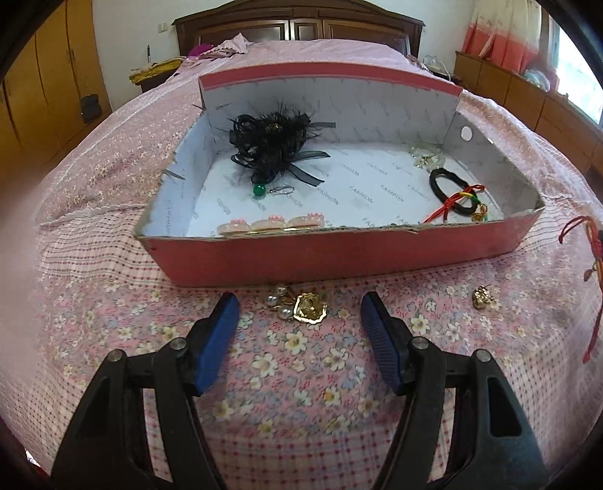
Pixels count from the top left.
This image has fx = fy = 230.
Which is more close to camera, the surface at (324,252) or the surface at (242,65)?
The surface at (324,252).

Tell me the distance from the viewpoint to the surface at (114,290). (Unit: inches) Round it.
5 in.

Measure how far the surface at (189,188) and the surface at (324,252) are from each other. (Unit: inches) Round it.
5 in.

Compute the depth of the surface at (356,147) in camera coordinates. (Unit: inches) Round it.
9 in.

